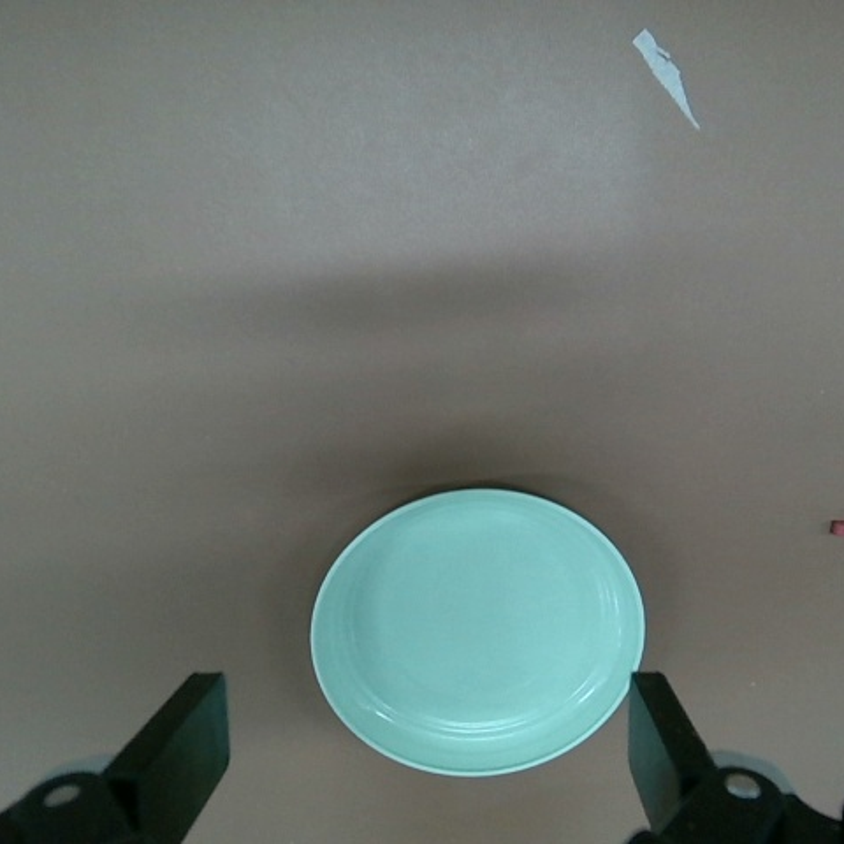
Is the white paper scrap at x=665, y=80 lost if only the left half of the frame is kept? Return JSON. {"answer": "yes"}
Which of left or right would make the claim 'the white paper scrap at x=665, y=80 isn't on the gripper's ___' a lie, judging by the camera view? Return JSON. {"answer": "right"}
